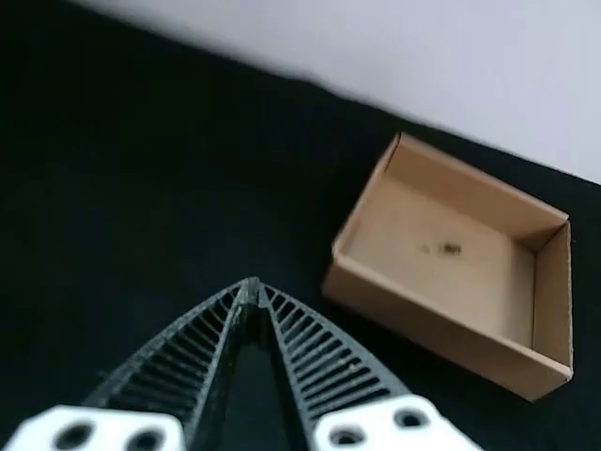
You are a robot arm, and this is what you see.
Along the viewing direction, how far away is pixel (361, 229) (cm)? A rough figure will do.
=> About 32 cm from the camera.
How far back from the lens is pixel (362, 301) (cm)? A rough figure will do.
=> 27 cm from the camera.
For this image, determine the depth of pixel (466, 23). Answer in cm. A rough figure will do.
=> 39 cm.
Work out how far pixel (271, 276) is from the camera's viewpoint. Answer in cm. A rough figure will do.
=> It's about 27 cm away.
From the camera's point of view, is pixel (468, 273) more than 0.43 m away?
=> No
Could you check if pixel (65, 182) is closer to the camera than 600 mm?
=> Yes
